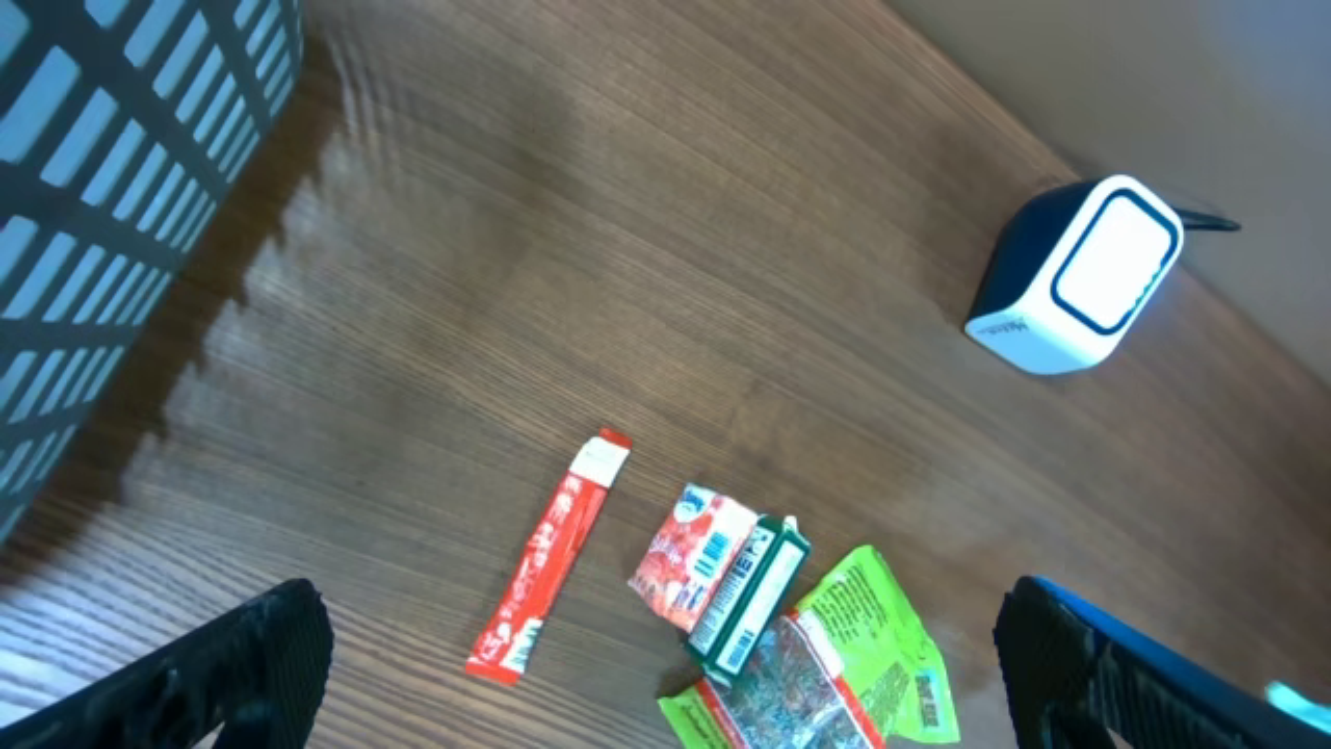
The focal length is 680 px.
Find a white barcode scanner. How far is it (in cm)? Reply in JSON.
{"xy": [1088, 248], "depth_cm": 43.5}
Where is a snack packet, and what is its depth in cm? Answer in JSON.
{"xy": [703, 531], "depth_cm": 36.9}
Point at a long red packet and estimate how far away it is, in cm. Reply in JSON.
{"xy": [502, 652], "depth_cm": 37.3}
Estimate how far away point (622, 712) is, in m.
0.406
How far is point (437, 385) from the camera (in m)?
0.370
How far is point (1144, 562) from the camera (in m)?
0.561
